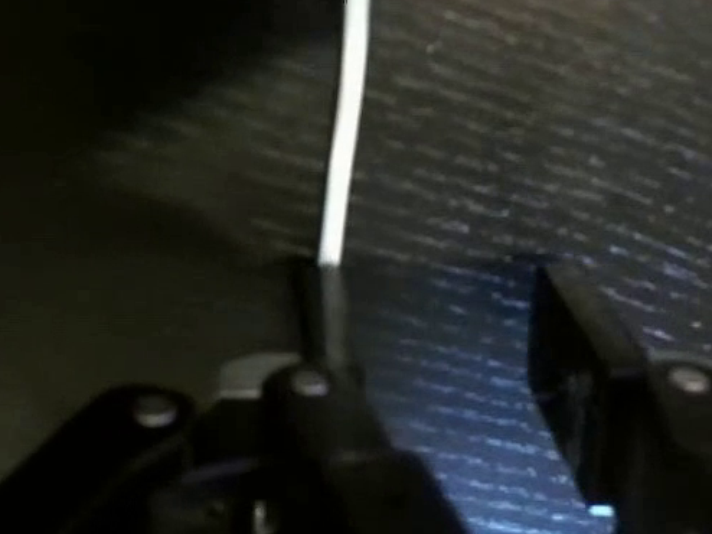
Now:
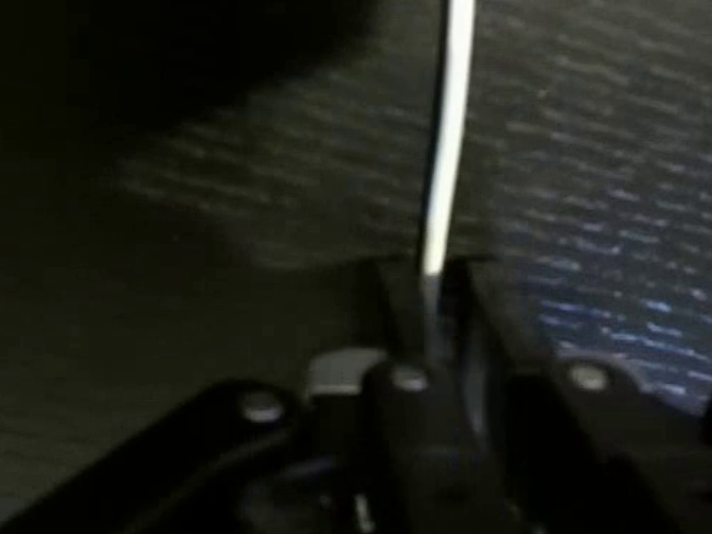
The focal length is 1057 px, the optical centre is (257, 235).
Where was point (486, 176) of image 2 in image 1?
[375, 132]
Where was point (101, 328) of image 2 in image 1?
out of view
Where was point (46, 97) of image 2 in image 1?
out of view
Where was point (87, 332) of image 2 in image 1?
out of view
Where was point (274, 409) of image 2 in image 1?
on the gripper
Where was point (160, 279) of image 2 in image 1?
[43, 226]
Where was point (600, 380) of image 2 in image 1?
on the gripper
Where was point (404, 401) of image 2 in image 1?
on the gripper
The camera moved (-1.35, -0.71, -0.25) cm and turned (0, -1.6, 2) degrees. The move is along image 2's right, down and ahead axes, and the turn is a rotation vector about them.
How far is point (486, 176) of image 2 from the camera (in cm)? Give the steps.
In image 1: (375, 132)
Lens distortion: small
Corrected for the turn = (375, 132) rotated by (0, 1.6, -2) degrees = (401, 127)
Shift in x = 401 - 486 = -85 px
Pixels from centre = 401 - 257 = 144 px
Depth = (focal length × move right - pixels from centre × move ahead) / shift = (1057 × (-1.35) - 144 × (-0.25)) / (-85) = (-1426.95 - (-36)) / (-85) = -1390.95 / (-85) = 16.4 cm
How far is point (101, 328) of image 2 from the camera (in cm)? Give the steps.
In image 1: out of view, so can't triangulate
Estimated depth ≈ 17.2 cm
